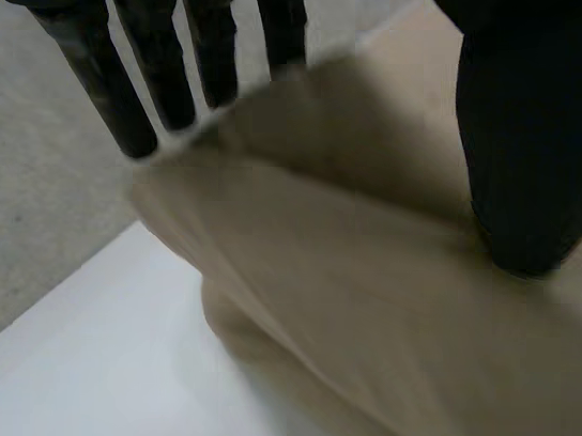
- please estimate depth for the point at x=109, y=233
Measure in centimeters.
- 59.9 cm
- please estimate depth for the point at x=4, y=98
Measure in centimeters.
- 51.3 cm
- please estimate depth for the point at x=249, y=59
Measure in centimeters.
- 65.6 cm
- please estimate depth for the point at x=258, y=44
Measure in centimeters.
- 65.7 cm
